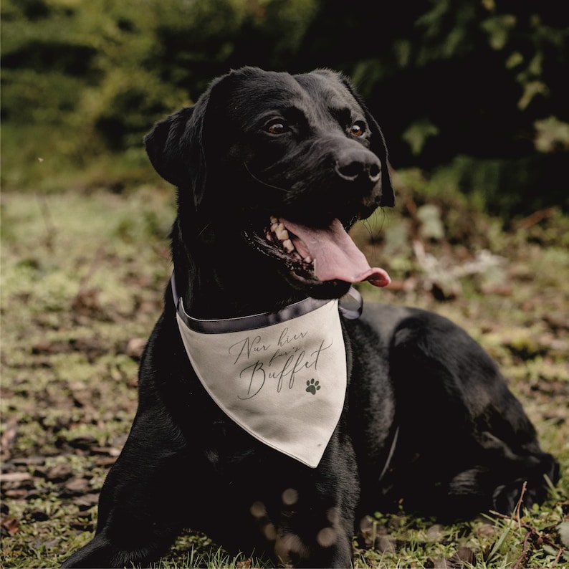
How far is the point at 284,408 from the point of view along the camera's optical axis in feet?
8.80

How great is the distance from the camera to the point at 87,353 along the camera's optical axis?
203 inches

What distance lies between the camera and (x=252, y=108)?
2658 mm

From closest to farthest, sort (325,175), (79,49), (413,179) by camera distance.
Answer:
(325,175), (413,179), (79,49)

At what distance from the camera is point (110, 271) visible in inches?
278

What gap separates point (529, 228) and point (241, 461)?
6564 mm

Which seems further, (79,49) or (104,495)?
(79,49)

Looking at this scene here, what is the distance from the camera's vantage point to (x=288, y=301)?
8.90 feet

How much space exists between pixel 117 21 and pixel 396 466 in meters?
9.70

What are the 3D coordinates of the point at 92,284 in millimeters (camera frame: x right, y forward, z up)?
(-1823, 6609, 3)

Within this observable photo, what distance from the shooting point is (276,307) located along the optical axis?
2701mm

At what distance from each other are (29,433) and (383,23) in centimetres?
671

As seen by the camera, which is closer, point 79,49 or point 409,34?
point 409,34

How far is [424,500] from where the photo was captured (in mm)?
3301

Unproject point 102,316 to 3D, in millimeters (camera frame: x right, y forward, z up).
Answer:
(-1543, 5902, -271)

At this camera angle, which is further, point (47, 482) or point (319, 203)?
point (47, 482)

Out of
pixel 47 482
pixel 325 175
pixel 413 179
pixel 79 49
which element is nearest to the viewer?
pixel 325 175

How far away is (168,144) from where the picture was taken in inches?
108

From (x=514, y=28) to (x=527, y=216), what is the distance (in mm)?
2205

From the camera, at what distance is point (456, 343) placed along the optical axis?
3547 mm

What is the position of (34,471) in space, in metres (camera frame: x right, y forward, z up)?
(-1.27, 3.54, -0.95)

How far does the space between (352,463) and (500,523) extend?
0.81 meters

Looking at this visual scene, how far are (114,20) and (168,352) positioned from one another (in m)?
9.64
